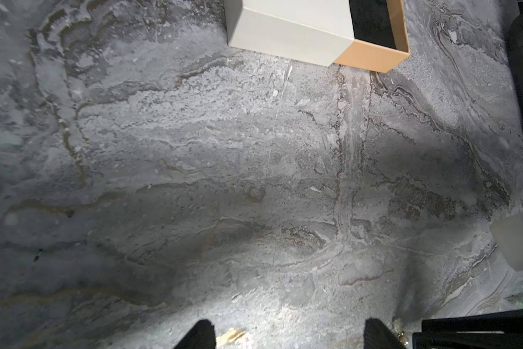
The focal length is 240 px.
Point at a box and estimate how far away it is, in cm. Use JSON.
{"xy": [301, 30], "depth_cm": 16.7}
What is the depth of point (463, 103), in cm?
33.2
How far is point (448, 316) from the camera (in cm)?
26.5
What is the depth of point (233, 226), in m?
0.163
